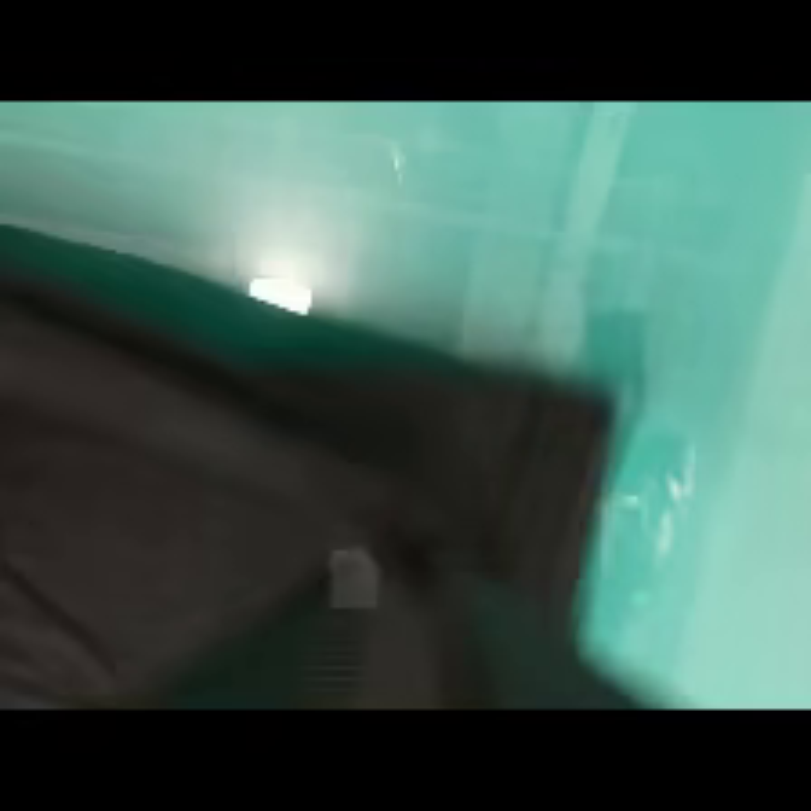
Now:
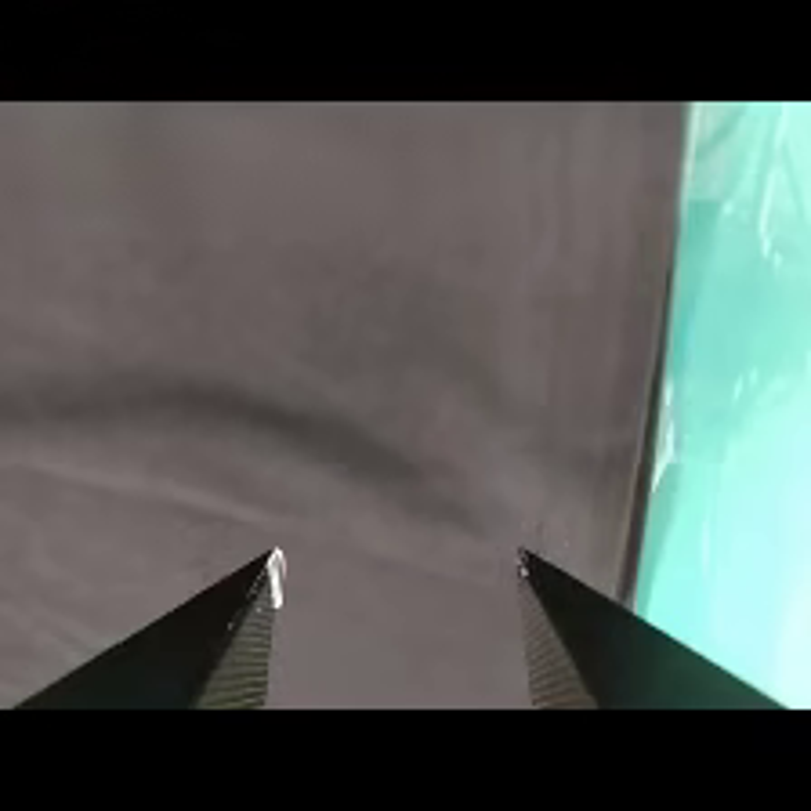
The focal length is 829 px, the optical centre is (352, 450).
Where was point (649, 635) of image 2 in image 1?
on the gripper
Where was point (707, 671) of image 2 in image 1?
on the gripper
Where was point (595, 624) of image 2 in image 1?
on the gripper
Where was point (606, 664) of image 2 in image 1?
on the gripper
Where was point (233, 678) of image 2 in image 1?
on the gripper
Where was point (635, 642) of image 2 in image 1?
on the gripper
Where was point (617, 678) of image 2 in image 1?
on the gripper
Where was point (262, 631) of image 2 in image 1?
on the gripper
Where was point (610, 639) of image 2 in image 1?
on the gripper
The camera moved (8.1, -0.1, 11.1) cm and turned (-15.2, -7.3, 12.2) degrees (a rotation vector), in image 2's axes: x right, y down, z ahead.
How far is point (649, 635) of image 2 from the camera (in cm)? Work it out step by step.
Match in image 1: it moves with the camera, so can't triangulate
Depth by eye ~ 12.2 cm
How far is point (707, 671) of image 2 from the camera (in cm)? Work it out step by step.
Match in image 1: it moves with the camera, so can't triangulate
Depth by eye ~ 11.0 cm
